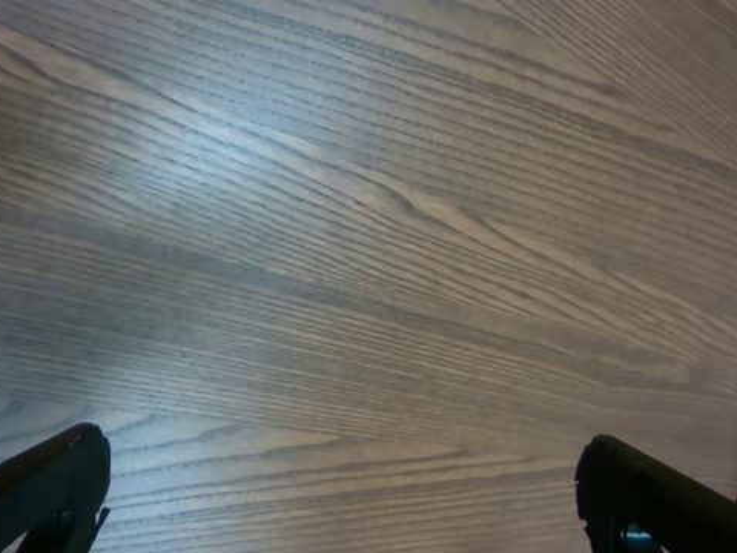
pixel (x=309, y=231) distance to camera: 28 centimetres
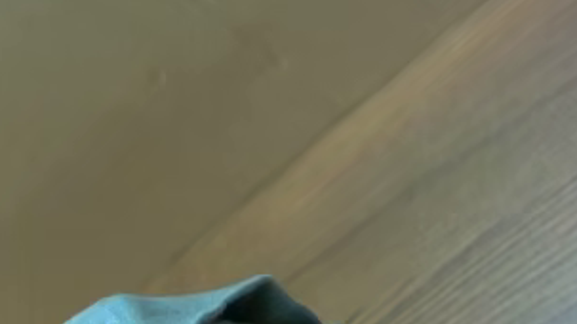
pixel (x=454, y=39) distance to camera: 77 centimetres
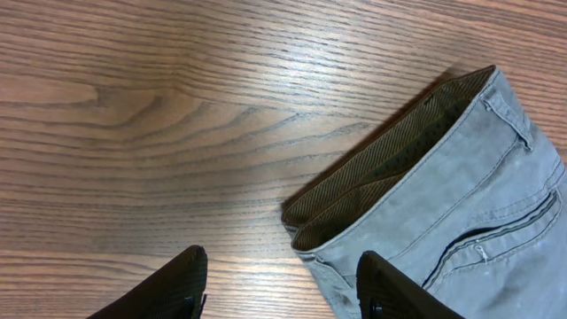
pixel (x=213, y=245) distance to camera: 22 centimetres
